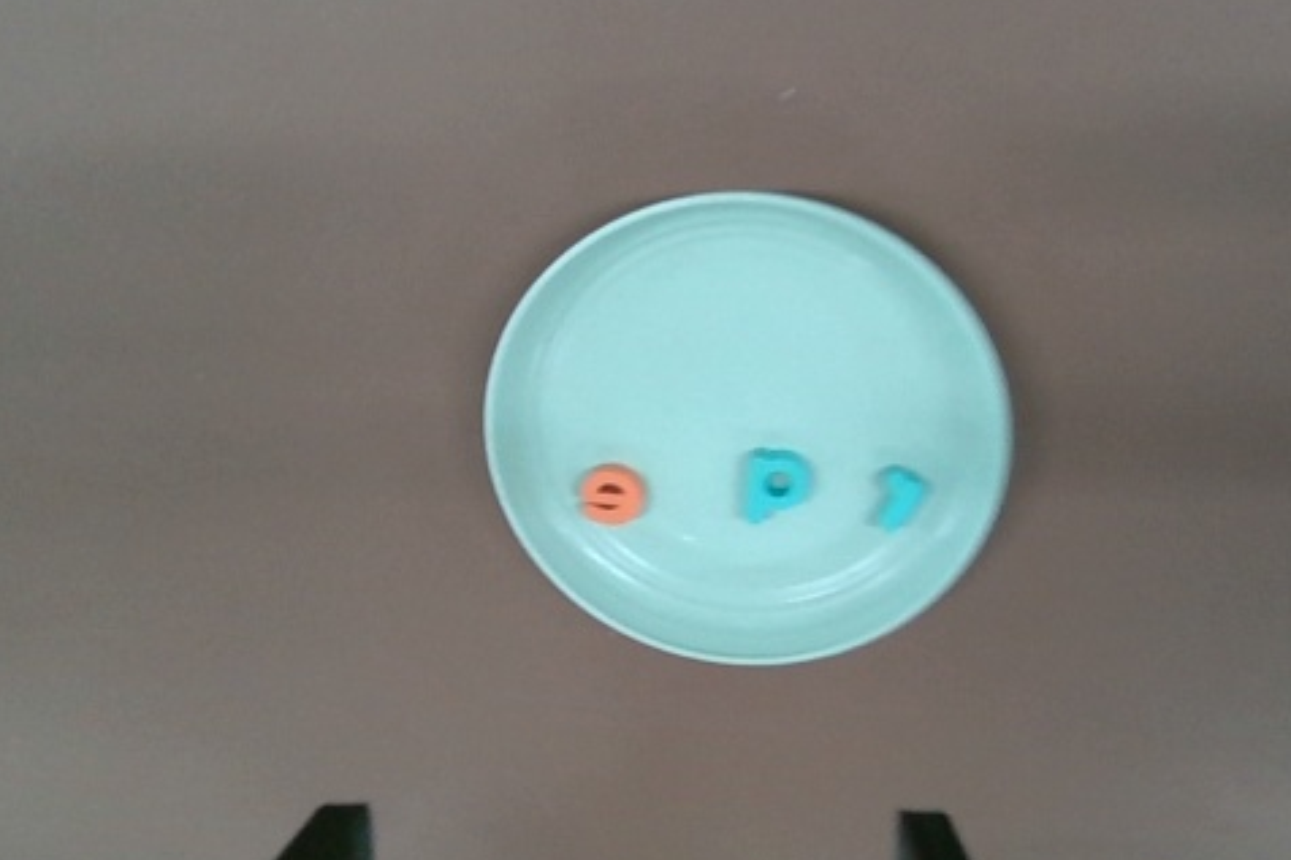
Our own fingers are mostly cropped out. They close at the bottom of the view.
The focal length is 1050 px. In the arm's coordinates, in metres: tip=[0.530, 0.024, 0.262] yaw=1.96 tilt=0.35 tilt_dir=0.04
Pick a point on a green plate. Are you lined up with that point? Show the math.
Green plate: pixel (749, 424)
Where the gripper would land: (760, 322)
Offset right in the image ≈ -0.004 m
Offset up in the image ≈ -0.043 m
Image right, in the arm's axes = (cos(yaw), sin(yaw)) = (cos(1.96), sin(1.96)) = (-0.379, 0.925)
Image up, in the arm's axes = (-sin(yaw), cos(yaw)) = (-0.925, -0.379)
Move = offset right * image right + offset up * image up = -0.004 * (-0.379, 0.925) + (-0.043) * (-0.925, -0.379) = (0.041, 0.013) m
New position = tip + move = (0.530, 0.024) + (0.041, 0.013) = (0.571, 0.037) m
Length of the move = sqrt(0.041^2 + 0.013^2) = 0.043 m
Lined up (within 0.02 m)? 0.043 >= 0.02, so no
